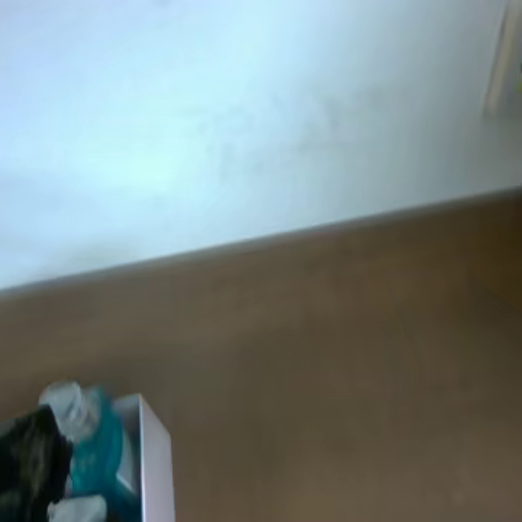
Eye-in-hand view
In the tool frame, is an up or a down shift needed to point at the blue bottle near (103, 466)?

down

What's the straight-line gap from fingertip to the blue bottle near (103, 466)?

30.7 cm

